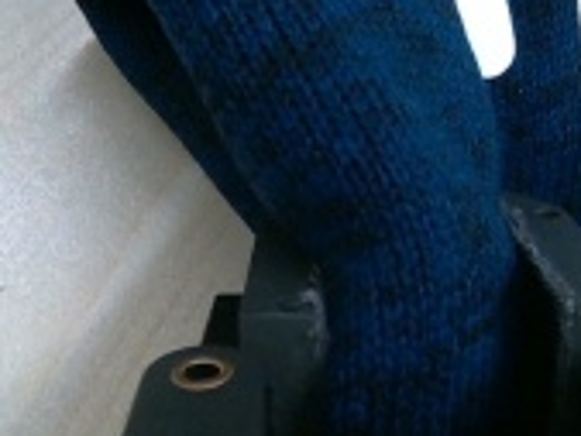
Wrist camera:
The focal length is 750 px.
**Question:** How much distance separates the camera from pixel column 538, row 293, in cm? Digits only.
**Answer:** 8.0

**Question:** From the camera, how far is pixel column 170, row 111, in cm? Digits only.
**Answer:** 11.0

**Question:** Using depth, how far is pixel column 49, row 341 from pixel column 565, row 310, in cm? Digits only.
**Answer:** 7.2

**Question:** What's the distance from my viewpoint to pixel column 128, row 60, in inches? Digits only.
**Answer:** 4.2

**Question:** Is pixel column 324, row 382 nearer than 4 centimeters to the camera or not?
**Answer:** no

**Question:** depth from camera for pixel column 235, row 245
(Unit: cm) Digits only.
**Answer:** 11.8

